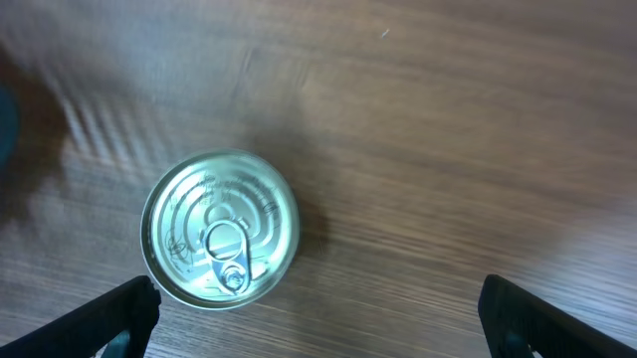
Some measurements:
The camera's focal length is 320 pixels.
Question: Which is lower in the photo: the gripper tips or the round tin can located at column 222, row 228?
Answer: the gripper tips

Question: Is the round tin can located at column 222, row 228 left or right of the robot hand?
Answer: left

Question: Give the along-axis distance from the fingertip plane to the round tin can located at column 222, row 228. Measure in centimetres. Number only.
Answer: 5.9

